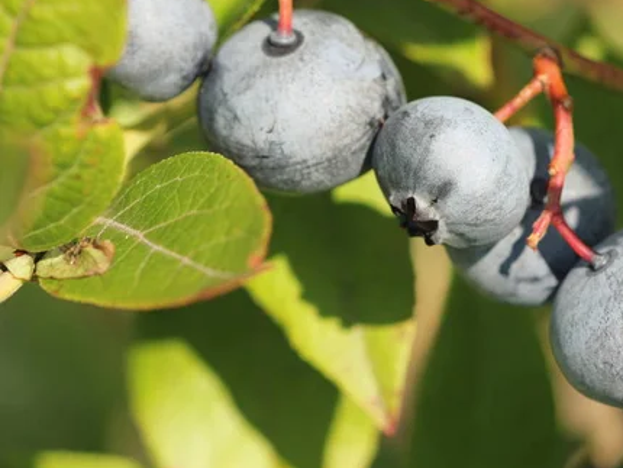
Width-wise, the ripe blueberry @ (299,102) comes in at 13 millimetres.
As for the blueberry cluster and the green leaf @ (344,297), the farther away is the green leaf.
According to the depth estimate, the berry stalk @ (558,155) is 108 millimetres from the camera.
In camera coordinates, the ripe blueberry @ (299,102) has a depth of 106 millimetres.
